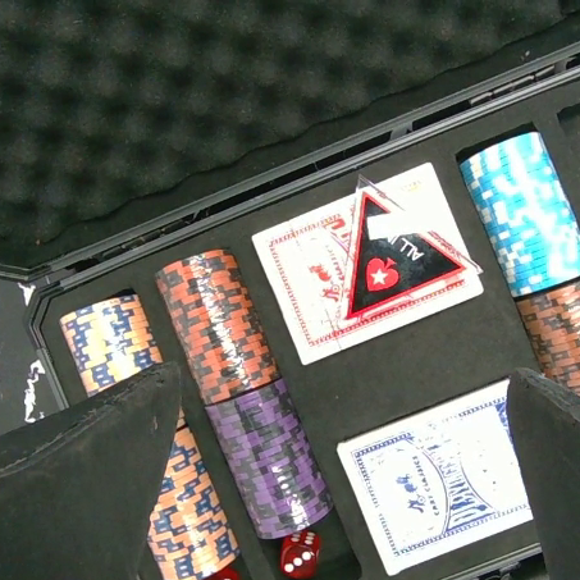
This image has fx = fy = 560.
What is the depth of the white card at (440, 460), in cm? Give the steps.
True span ≈ 6.5 cm
Endpoints: (421, 413), (473, 542)
Span in pixels = √((473 − 421)² + (542 − 413)²) = 139 px
Depth = focal length × true span ÷ span in pixels = 560 × 6.5 ÷ 139 = 26.2 cm
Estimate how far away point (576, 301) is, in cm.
24.1
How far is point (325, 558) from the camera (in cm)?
28.4
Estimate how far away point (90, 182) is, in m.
0.260
